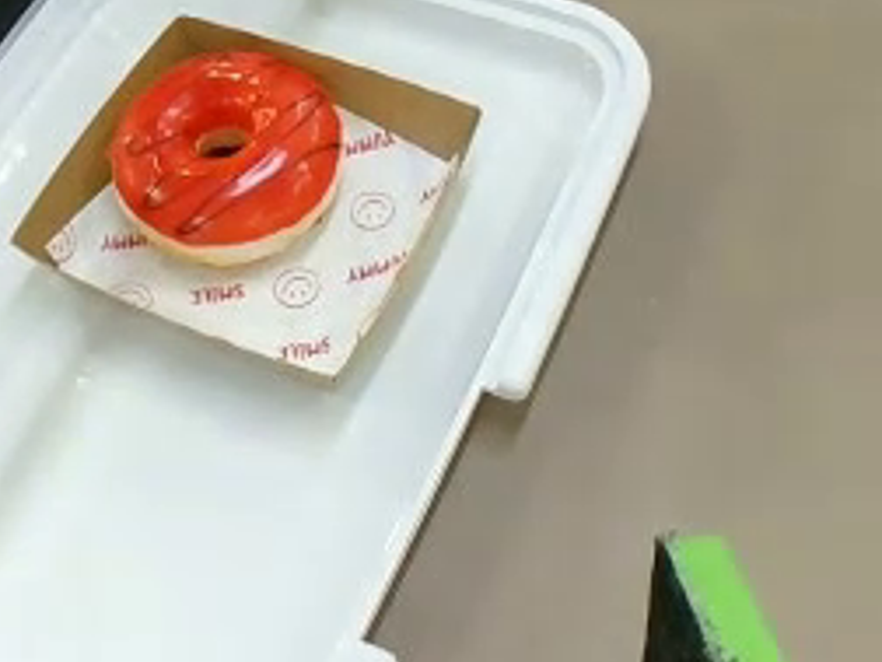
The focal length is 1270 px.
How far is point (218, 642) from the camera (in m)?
0.413
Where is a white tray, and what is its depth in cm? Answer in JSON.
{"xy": [169, 527], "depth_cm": 43.9}
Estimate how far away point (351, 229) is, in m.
0.494
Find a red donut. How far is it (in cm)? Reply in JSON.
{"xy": [229, 148], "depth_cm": 49.5}
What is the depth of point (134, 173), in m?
0.488
